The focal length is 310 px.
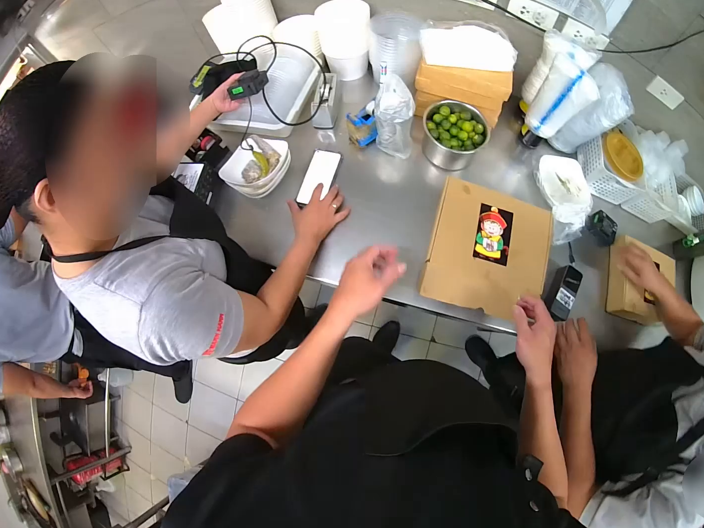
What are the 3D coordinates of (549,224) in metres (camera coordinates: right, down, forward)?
(0.447, -0.095, 0.592)

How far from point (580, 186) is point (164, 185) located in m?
0.952

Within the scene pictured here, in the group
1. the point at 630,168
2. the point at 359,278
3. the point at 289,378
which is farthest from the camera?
the point at 630,168

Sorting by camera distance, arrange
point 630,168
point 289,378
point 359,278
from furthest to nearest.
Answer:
point 630,168, point 359,278, point 289,378

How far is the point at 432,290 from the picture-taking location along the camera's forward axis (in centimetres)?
59.5

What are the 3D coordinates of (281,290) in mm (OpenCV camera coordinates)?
(-130, 48, 552)

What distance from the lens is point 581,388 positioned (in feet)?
1.418

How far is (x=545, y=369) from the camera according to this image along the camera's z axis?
408mm

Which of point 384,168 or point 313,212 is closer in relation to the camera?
point 313,212

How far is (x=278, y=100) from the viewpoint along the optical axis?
66.6 centimetres

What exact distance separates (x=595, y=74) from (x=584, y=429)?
77.5 cm

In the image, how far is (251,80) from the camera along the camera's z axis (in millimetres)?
550

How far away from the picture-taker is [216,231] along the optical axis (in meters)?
0.528

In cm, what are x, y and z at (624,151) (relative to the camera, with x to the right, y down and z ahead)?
(70.7, -31.4, 52.3)

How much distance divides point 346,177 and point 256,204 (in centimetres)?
24.6

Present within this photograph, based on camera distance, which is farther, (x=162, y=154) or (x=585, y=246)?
(x=585, y=246)

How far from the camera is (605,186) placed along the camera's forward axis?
0.604m

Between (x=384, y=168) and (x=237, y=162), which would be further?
(x=384, y=168)

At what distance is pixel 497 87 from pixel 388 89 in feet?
0.809

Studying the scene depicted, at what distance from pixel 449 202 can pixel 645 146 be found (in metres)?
0.694

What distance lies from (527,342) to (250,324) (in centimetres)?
45.3

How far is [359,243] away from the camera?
71.8cm

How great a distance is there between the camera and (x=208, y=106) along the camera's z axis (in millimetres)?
612
